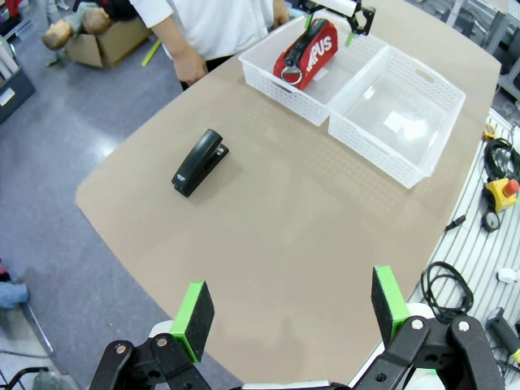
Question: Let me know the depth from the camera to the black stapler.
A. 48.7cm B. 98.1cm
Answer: A. 48.7cm

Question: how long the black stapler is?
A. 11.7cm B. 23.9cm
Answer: A. 11.7cm

